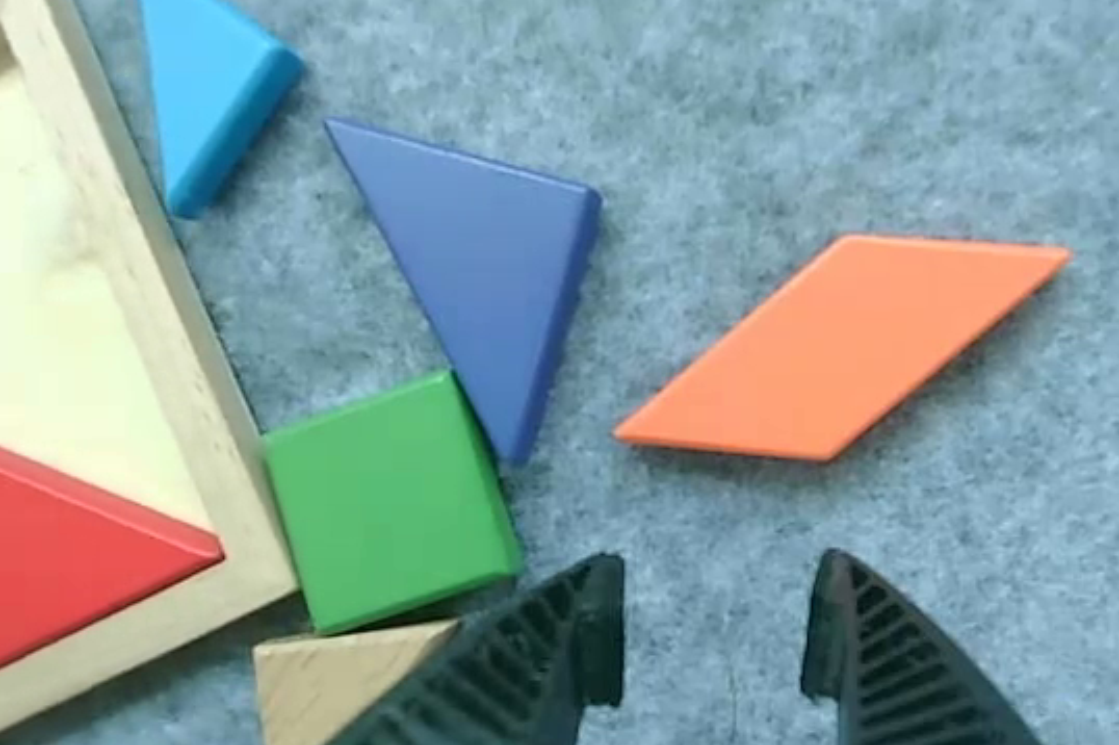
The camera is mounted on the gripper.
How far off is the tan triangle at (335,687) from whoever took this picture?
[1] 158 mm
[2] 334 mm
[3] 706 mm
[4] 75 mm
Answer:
[1] 158 mm
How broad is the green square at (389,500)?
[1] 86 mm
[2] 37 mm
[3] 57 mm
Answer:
[2] 37 mm
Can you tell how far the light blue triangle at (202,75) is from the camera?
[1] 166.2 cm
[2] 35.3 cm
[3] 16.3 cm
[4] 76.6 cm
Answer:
[3] 16.3 cm
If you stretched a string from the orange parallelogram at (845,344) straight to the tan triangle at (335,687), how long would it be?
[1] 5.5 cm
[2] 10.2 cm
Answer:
[2] 10.2 cm
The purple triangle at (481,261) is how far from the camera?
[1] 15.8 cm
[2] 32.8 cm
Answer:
[1] 15.8 cm
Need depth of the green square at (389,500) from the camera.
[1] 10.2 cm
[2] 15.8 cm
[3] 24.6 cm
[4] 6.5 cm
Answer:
[2] 15.8 cm
